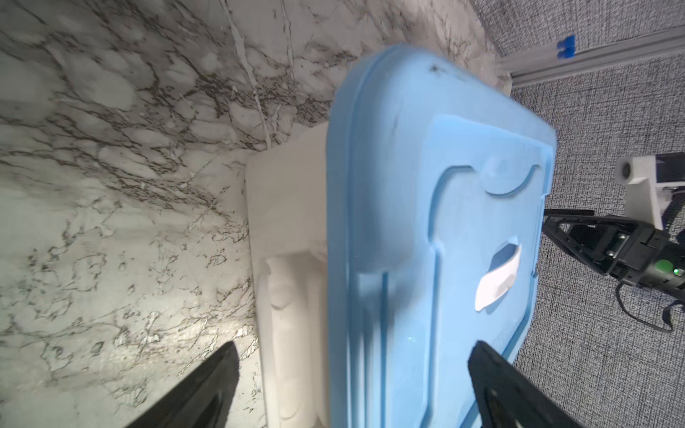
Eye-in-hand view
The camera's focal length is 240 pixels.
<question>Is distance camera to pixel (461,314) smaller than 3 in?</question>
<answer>no</answer>
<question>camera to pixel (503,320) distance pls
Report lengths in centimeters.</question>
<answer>21.7 cm</answer>
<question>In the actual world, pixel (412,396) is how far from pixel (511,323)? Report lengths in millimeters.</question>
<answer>197 mm</answer>
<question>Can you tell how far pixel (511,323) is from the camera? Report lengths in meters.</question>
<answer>0.247 m</answer>
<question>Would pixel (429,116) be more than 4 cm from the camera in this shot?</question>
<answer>yes</answer>
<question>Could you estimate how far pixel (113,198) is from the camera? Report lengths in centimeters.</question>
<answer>16.3 cm</answer>
